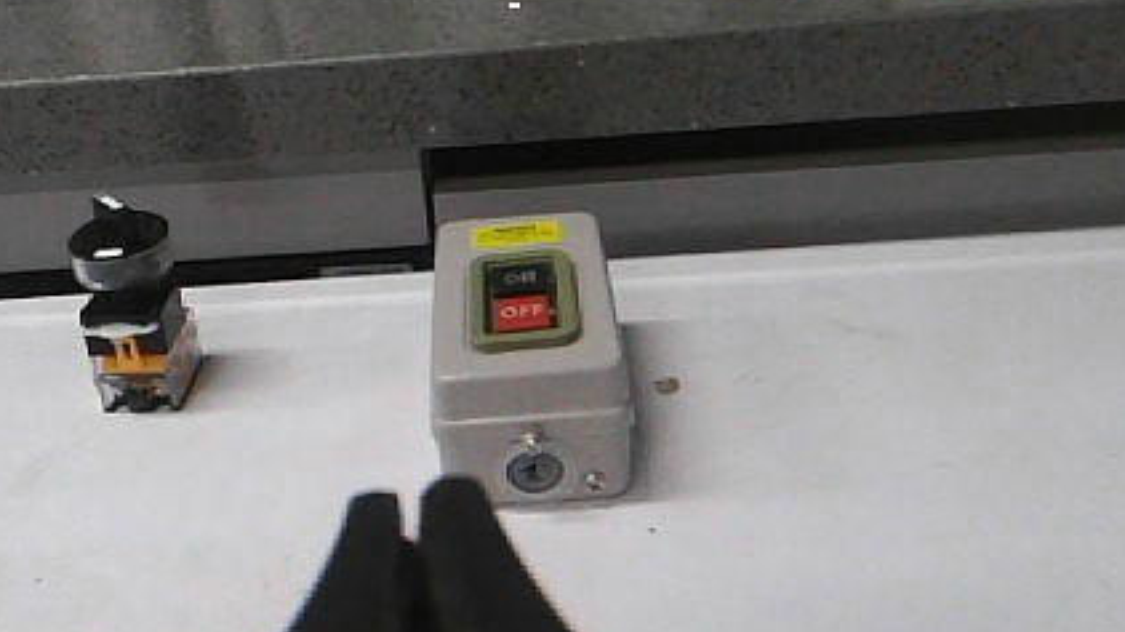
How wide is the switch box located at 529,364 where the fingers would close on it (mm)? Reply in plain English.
From the image, the width of the switch box located at 529,364 is estimated at 54 millimeters.
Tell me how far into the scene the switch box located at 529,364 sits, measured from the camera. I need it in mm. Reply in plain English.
The estimated depth of the switch box located at 529,364 from the camera is 377 millimeters.
